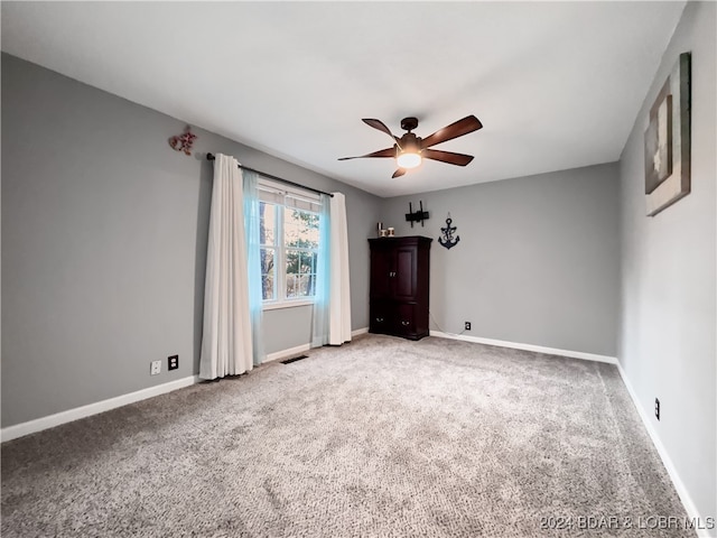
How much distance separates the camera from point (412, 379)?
3.04 metres

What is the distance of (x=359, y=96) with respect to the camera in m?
2.38

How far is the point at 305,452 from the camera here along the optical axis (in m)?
1.84

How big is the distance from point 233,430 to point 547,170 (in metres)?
4.54

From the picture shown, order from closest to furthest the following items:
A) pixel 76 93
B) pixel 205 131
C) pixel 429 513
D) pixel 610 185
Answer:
pixel 429 513
pixel 76 93
pixel 205 131
pixel 610 185

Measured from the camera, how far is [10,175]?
6.39 ft

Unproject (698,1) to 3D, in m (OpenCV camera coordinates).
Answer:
(1.53, -1.20, 1.39)

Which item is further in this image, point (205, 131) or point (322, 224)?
point (322, 224)

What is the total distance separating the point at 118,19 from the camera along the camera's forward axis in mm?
1666

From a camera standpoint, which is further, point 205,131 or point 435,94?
point 205,131

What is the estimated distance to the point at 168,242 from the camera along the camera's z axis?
107 inches

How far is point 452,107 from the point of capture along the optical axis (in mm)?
2506

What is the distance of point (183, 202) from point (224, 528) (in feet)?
8.22

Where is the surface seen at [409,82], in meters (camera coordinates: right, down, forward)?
(0.36, -1.31, 2.18)

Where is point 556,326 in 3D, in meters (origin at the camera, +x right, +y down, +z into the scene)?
(2.58, 0.75, 4.04)

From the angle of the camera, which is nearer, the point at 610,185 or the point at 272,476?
the point at 272,476

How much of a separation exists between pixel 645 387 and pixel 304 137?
353cm

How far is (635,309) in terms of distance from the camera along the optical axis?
260cm

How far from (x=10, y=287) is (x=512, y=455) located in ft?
10.6

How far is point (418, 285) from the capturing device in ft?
15.5

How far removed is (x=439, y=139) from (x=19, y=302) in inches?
122

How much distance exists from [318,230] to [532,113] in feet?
8.95

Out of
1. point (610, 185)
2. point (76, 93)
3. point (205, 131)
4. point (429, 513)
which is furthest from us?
point (610, 185)
